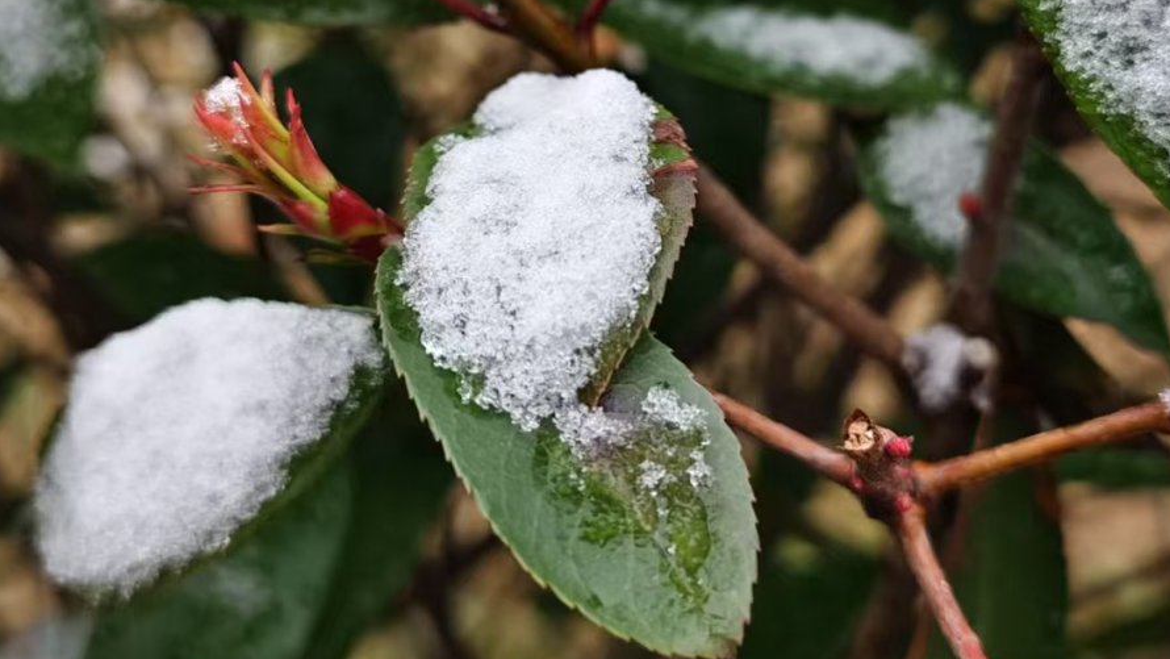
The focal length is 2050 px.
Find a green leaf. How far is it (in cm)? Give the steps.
Position in the image: (615, 497)
Endpoints: (406, 194), (736, 641)
Size in pixels = √((736 − 406)² + (641 − 194)²) = 556 px
Physical size ≈ 5.8 cm
Depth = focal length × physical size / size in pixels = 2050 × 5.8 / 556 = 21.4 cm
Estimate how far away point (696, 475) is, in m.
0.216
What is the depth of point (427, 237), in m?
0.224
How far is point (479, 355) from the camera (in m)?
0.217
